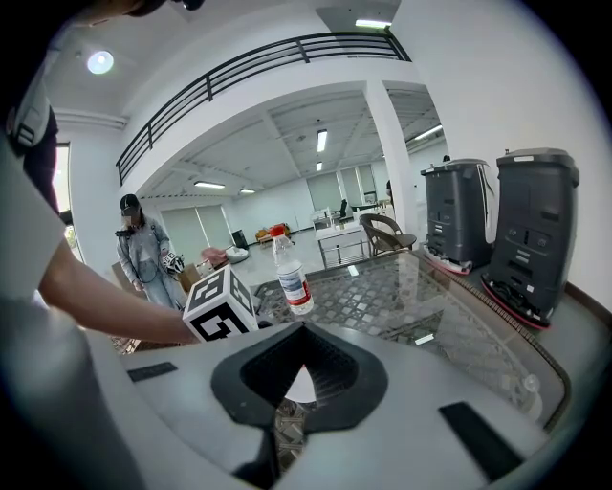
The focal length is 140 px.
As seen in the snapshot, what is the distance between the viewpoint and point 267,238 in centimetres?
606.9

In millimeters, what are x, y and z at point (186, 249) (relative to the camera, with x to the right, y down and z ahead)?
(-3690, -30, 3728)

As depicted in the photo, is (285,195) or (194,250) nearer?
(194,250)

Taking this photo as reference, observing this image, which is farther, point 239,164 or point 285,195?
point 285,195

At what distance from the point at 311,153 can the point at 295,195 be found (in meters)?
1.991

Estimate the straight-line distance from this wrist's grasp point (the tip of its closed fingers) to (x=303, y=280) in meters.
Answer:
0.220

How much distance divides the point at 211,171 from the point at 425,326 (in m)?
4.208

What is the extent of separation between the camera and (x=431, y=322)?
0.689 ft

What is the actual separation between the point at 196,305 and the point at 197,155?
10.688 feet

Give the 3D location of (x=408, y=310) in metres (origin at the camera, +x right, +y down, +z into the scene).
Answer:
(0.222, 0.131, 0.261)

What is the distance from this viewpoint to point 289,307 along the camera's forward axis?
401mm

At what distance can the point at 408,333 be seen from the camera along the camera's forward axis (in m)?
0.215

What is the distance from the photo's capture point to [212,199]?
16.172 feet

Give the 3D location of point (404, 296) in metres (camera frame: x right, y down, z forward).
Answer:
(0.240, 0.112, 0.303)

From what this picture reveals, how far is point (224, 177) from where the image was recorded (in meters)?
3.543

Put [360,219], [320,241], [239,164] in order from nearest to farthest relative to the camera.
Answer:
[360,219] < [320,241] < [239,164]

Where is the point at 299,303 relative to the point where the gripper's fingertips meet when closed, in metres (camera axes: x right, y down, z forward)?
(-0.008, 0.072, 0.218)

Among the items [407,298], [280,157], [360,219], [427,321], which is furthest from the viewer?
[280,157]

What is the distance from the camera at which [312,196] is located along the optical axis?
5.762 metres

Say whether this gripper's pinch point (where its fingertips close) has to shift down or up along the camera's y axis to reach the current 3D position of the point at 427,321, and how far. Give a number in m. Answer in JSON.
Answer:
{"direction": "down", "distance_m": 0.087}

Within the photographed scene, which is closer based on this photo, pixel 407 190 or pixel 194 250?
pixel 407 190

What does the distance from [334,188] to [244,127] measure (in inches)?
174.60

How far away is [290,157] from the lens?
3376 millimetres

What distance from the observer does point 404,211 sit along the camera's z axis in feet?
4.924

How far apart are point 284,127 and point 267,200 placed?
363.5 cm

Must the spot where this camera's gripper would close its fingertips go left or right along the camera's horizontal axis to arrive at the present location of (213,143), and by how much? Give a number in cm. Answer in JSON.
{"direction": "left", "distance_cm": 160.2}

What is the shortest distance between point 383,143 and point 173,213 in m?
5.297
